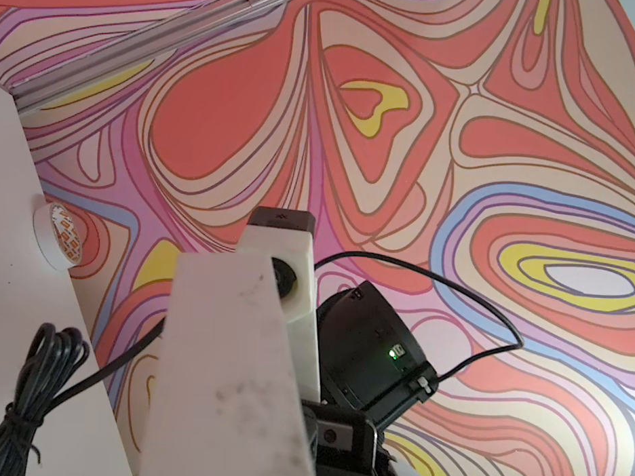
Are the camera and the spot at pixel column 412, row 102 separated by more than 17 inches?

Yes

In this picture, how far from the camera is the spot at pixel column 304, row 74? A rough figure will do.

29 inches

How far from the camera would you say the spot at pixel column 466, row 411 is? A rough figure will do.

29 inches

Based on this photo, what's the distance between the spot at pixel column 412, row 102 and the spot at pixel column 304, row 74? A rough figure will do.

7 inches

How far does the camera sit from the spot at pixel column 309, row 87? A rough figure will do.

29 inches

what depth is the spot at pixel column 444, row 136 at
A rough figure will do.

30 inches

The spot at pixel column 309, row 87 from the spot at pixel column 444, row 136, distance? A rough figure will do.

9 inches

